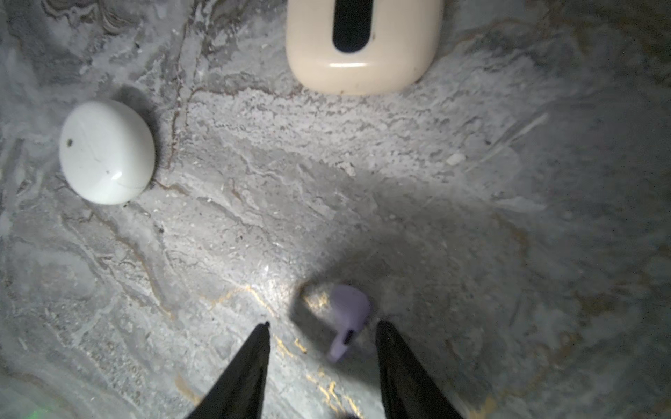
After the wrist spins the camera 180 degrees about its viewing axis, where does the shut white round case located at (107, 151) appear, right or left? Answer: right
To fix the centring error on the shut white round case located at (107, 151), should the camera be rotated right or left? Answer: left
